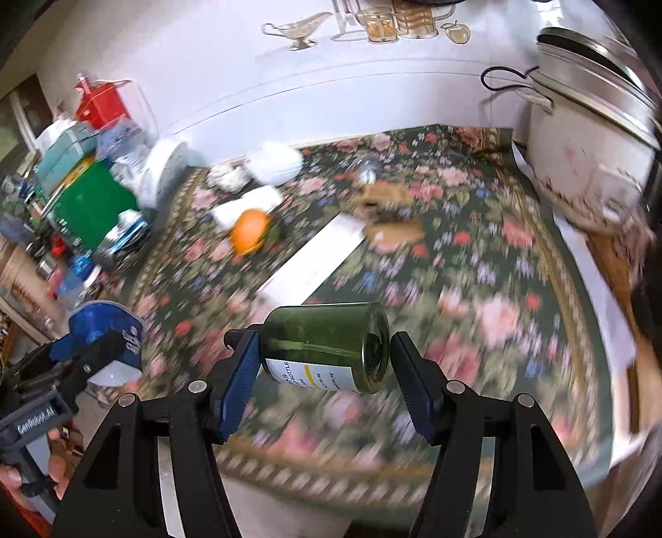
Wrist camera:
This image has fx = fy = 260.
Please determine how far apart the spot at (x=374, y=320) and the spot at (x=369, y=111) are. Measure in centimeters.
43.5

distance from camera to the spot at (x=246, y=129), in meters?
0.456

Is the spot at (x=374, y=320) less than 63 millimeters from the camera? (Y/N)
N.

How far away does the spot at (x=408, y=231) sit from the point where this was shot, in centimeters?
31.1

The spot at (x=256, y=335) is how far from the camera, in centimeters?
10.9

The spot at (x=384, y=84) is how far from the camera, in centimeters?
34.7

